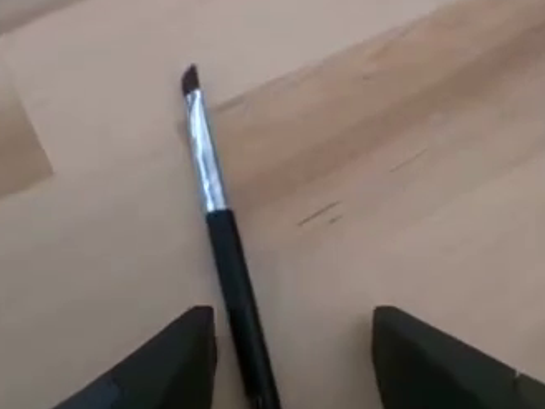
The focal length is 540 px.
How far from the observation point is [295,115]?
0.121 m

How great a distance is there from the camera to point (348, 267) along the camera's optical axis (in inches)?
4.32

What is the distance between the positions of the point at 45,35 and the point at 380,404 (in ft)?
0.356

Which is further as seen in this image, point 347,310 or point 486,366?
point 347,310

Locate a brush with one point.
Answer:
(242,297)

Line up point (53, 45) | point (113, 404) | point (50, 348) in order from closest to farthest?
point (113, 404) → point (50, 348) → point (53, 45)

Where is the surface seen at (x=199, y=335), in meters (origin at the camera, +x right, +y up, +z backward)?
(-0.012, -0.022, -0.089)

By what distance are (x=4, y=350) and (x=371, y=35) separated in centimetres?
10.5

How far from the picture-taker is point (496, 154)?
0.397 feet

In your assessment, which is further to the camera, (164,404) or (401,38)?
(401,38)

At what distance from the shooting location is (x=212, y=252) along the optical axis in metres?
0.109

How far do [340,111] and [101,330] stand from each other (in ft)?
0.226

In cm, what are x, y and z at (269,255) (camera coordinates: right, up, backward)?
(-0.1, -1.1, -10.9)

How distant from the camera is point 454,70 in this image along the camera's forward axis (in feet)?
0.419

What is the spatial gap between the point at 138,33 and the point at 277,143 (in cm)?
4.2

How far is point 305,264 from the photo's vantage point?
10.9cm

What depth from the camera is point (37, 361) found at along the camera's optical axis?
0.324 ft

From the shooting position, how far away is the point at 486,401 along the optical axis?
2.59 inches
